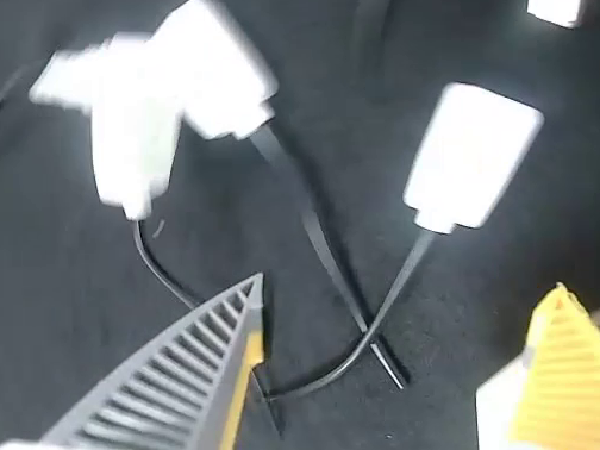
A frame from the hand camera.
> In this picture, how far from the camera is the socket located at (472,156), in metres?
0.216m
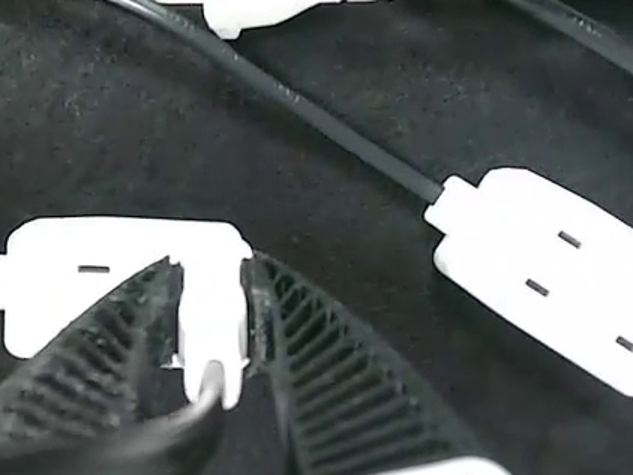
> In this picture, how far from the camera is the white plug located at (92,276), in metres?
0.134m
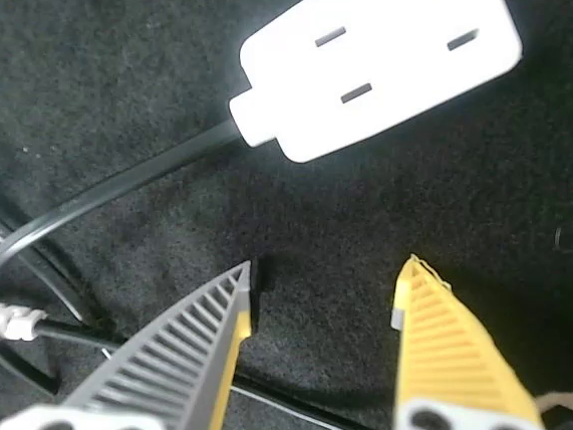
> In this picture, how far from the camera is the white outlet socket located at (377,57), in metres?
0.091m
